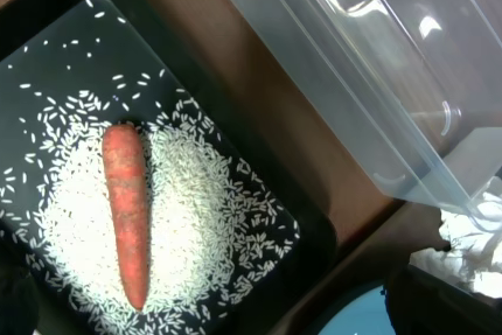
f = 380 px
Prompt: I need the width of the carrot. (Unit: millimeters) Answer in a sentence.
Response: That'd be about 24 mm.

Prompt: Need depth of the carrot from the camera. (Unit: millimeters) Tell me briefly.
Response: Somewhere near 253 mm.

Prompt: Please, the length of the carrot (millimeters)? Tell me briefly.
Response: 128 mm.

